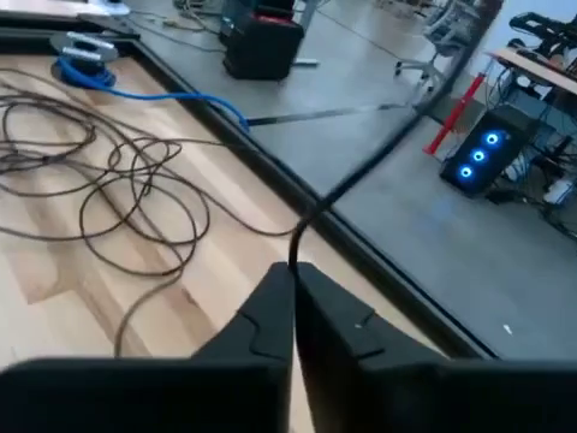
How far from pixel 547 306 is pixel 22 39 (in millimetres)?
2238

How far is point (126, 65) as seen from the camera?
46.5 centimetres

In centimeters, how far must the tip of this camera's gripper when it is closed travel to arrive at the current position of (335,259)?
23.0

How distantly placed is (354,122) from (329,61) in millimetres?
1110

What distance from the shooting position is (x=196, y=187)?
333mm

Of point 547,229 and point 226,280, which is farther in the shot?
point 547,229

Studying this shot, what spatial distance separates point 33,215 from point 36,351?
0.103 metres

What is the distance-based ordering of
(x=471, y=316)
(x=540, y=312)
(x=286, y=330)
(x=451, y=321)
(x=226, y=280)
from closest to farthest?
1. (x=286, y=330)
2. (x=226, y=280)
3. (x=451, y=321)
4. (x=471, y=316)
5. (x=540, y=312)

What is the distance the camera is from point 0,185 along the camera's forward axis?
0.258m

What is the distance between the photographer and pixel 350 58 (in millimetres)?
3862

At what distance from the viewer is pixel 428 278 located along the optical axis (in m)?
1.743

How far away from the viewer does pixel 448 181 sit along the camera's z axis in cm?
255.8

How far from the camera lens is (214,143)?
1.309 ft

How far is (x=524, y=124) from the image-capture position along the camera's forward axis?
2337 mm

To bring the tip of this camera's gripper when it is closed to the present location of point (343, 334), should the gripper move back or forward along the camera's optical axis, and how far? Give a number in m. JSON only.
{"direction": "back", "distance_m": 0.042}

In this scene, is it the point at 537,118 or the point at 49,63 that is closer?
the point at 49,63

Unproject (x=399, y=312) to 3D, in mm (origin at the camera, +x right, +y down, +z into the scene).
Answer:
(88, 76, 316)

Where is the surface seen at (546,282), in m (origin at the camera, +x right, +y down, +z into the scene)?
(1.321, 0.337, 2.092)

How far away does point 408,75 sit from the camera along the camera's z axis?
13.430ft

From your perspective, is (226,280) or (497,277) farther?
(497,277)

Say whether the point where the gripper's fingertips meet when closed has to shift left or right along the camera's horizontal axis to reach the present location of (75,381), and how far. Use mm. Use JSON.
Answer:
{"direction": "left", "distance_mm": 20}

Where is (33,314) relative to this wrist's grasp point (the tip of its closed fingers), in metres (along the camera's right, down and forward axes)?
(-0.145, 0.038, 0.096)

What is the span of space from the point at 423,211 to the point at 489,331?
738 mm

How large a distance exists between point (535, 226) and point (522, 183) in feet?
1.427

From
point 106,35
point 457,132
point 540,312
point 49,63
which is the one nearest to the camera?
point 49,63

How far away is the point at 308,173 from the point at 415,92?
2336 mm

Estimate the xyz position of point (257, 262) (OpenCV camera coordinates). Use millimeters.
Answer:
(-24, 36, 300)
